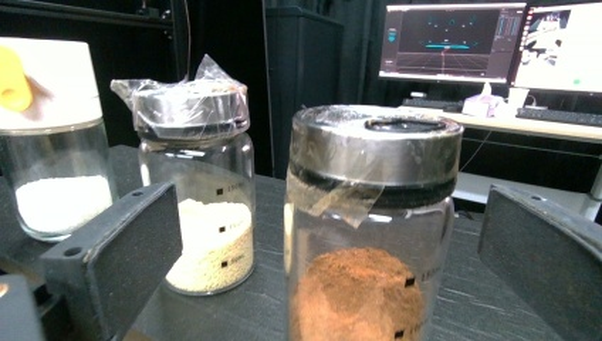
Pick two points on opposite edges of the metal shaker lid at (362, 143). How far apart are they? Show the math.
True size ≈ 4.9 cm
Edge pixels: (291, 136), (459, 154)
Size in pixels = √((459 − 291)² + (154 − 136)²) = 169 px
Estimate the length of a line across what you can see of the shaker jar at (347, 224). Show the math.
True size ≈ 5.3 cm
Edge pixels: (284, 218), (449, 234)
Size in pixels = √((449 − 284)² + (234 − 218)²) = 166 px
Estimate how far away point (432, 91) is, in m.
1.67
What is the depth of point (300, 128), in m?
0.09
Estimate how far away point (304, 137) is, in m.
0.09
